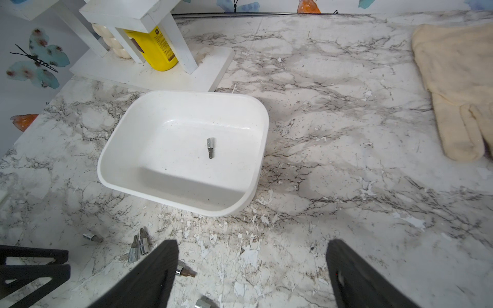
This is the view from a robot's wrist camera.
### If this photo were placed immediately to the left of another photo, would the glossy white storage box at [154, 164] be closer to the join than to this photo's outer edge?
no

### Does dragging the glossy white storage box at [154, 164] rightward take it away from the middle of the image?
no

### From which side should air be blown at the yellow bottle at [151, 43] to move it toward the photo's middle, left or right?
left

